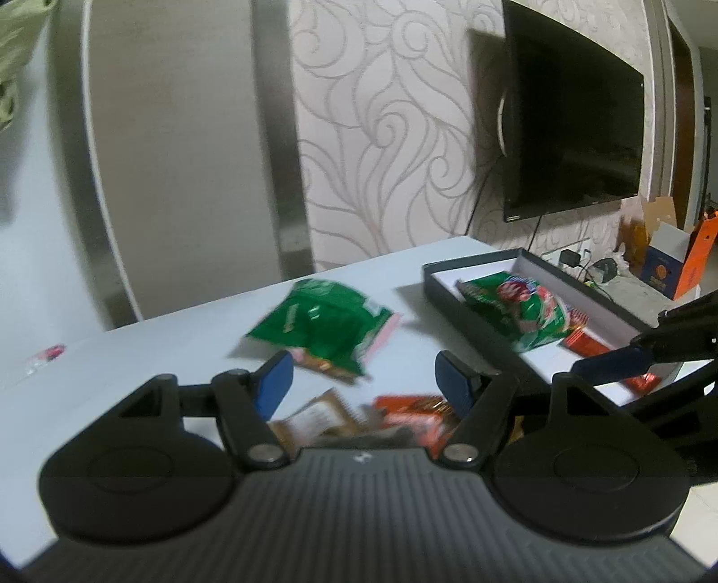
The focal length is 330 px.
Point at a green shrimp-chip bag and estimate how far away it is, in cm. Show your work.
Pixel: (330, 326)
Endpoints: (282, 302), (372, 351)
Apparent size = sqrt((372 - 282)^2 + (351 - 302)^2) = 102 px
Actual size ≈ 9.8 cm
Depth = focal length * actual size / apparent size = 330 * 9.8 / 102 = 31.7 cm
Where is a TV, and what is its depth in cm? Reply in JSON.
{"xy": [572, 104], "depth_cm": 66.9}
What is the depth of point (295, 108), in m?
0.457
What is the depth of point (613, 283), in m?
1.077
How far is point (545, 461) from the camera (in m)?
0.051
